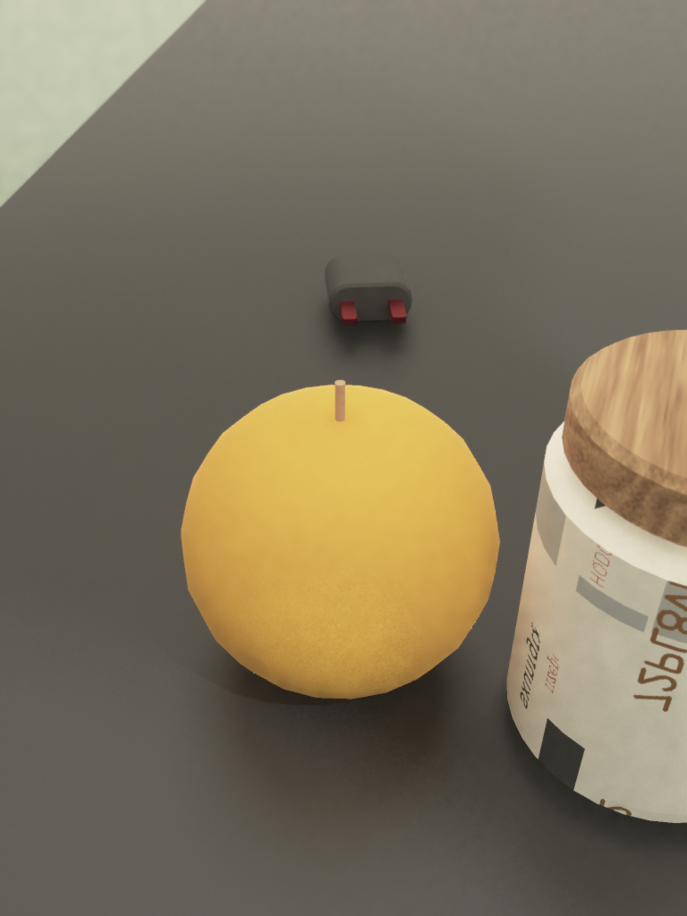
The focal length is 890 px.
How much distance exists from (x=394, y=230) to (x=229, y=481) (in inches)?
12.68

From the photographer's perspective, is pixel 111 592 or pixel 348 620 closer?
pixel 348 620

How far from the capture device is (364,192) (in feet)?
1.786

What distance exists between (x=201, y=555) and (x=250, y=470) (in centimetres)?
2.4

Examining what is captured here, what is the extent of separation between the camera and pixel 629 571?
171 mm

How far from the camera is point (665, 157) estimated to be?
59.6 centimetres

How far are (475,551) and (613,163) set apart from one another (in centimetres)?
45.8

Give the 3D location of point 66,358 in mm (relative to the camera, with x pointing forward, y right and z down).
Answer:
(387, -120, -43)

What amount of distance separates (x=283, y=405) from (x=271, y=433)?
0.48 inches

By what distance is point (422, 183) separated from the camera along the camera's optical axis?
55.7 cm

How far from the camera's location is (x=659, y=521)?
0.540ft

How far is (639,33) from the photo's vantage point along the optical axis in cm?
89.6

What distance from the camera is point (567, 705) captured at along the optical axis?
0.202 m

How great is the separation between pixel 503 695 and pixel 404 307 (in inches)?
8.39

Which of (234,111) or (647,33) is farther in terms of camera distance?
(647,33)

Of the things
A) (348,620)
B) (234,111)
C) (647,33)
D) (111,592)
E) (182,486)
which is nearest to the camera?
(348,620)

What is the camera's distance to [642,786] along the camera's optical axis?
0.202 m

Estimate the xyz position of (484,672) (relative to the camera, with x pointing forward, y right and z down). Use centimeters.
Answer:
(25.0, 4.0, 6.0)

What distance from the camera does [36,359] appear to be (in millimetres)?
386

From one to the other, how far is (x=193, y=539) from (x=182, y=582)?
0.217 ft

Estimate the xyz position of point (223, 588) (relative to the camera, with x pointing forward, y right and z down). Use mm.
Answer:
(208, -28, 30)

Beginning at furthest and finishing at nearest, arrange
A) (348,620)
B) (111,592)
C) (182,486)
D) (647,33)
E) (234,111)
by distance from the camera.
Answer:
(647,33)
(234,111)
(182,486)
(111,592)
(348,620)

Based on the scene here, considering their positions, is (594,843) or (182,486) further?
(182,486)
